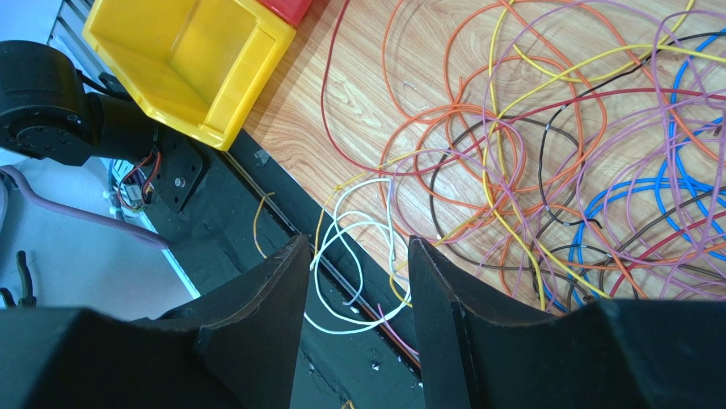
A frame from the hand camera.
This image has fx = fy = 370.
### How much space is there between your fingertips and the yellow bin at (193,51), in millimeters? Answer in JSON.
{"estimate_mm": 340}

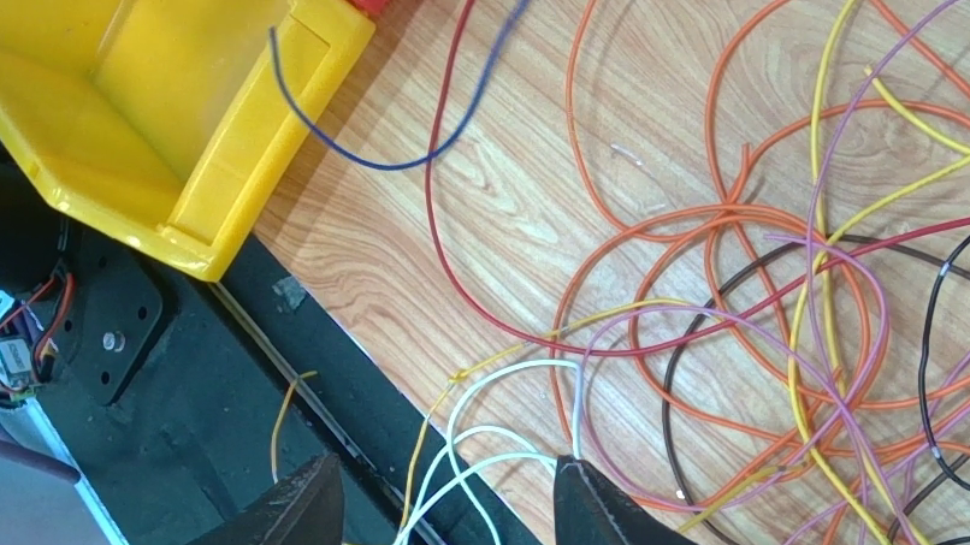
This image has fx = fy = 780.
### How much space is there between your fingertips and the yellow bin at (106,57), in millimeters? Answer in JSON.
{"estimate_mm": 348}

